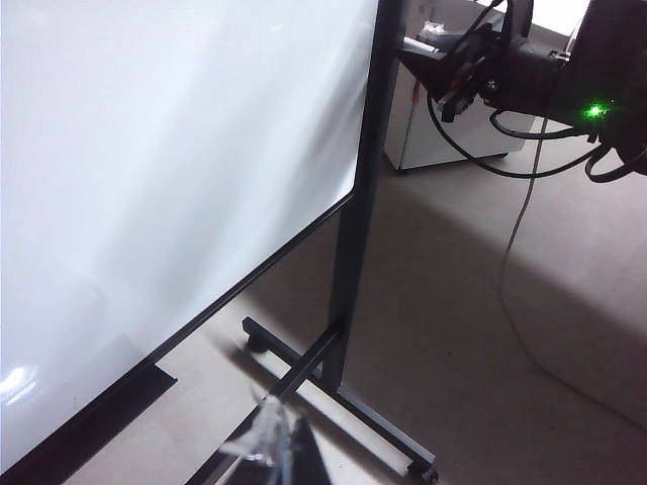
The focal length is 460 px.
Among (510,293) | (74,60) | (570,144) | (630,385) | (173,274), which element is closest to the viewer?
(74,60)

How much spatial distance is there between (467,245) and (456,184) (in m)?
0.311

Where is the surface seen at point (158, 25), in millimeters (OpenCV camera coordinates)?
(-100, -125, 265)

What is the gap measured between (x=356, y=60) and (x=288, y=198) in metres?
0.152

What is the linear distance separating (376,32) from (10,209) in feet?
1.174

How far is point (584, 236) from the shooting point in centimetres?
153.9

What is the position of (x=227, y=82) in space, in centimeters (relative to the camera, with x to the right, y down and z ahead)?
(-7.5, -11.6, 33.0)

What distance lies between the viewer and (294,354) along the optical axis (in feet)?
3.533

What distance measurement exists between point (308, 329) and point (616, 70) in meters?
0.976

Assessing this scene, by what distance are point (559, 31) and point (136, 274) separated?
80.4cm

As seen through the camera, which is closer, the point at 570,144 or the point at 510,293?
the point at 510,293

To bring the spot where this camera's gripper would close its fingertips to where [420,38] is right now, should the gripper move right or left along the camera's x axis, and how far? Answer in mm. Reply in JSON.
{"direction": "right", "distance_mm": 100}

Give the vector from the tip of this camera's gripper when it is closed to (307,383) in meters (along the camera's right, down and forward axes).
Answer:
(-0.049, 0.296, 0.999)

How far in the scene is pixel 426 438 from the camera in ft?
3.438

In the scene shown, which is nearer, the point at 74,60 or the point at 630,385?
the point at 74,60

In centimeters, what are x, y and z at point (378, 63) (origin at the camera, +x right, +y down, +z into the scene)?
(4.9, -18.9, 48.1)

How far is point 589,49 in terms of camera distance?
368 millimetres

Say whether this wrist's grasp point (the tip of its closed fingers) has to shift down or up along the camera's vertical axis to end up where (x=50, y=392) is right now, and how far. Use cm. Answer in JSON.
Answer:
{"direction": "down", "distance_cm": 6.9}

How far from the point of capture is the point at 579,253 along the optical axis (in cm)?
148.4

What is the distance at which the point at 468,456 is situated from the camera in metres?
1.027

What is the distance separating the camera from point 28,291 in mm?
280

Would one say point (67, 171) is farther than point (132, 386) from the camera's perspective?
No

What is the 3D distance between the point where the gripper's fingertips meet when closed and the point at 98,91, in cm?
23.5

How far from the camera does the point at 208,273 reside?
0.421 m

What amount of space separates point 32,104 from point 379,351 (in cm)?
106.1

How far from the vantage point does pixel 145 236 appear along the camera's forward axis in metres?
0.336

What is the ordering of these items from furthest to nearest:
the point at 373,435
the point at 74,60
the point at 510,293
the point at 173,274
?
the point at 510,293 → the point at 373,435 → the point at 173,274 → the point at 74,60
